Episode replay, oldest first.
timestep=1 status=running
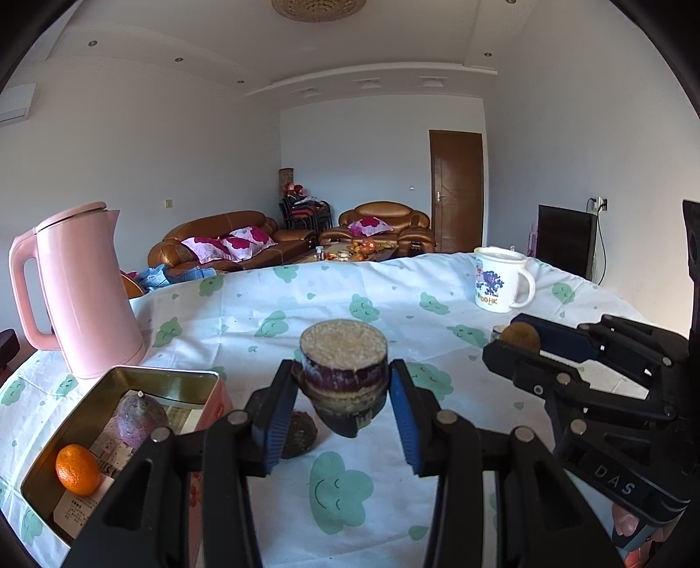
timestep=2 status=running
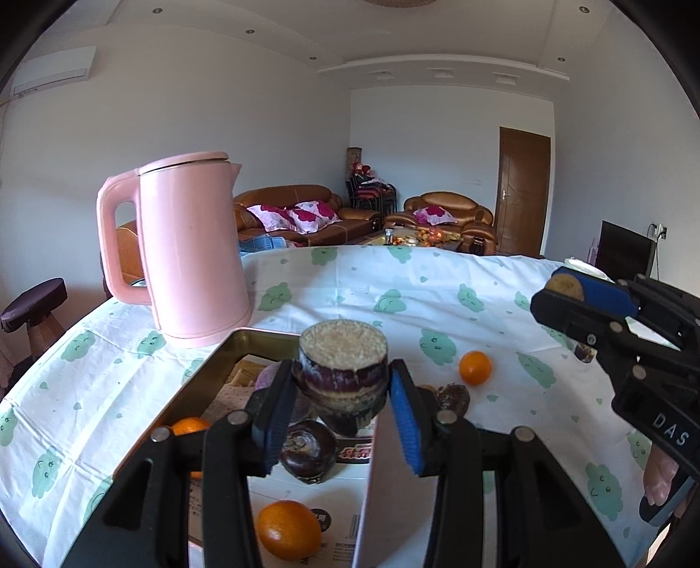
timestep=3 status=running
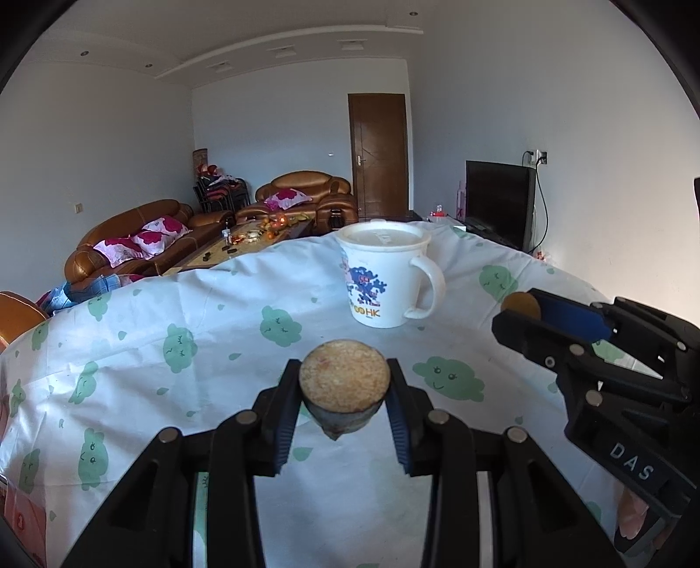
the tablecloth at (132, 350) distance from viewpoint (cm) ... 24.1
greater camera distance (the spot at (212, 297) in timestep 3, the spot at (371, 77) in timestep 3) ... spot at (371, 77) in timestep 3
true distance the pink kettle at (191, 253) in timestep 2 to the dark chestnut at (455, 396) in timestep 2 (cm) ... 29.5
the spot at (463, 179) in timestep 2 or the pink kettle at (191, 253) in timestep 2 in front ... pink kettle at (191, 253) in timestep 2
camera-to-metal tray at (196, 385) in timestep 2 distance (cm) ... 18.9
